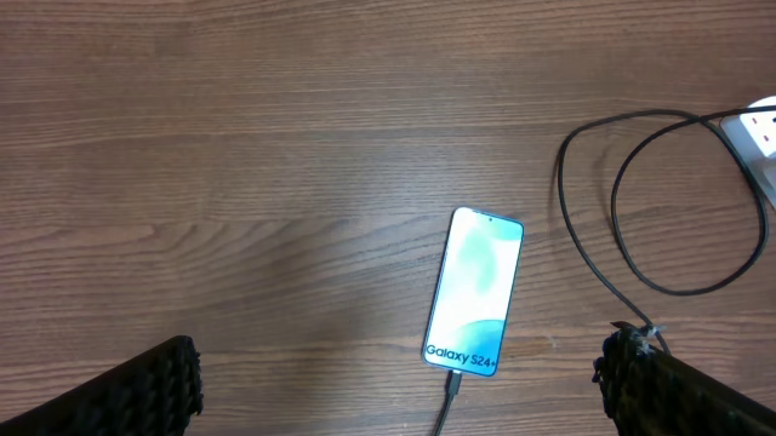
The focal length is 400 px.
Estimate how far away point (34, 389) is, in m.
0.352
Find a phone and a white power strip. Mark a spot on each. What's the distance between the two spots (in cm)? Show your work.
Phone: pixel (478, 274), depth ≈ 39.5 cm
White power strip: pixel (749, 127), depth ≈ 42.1 cm
Difference across the image ≈ 33.7 cm
Depth difference = 42.1 − 39.5 = 2.6 cm
Distance = √(difference across the image² + depth difference²) = √(33.7² + 2.6²) = 33.8 cm
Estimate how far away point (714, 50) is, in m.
0.458
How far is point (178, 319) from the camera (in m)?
0.371
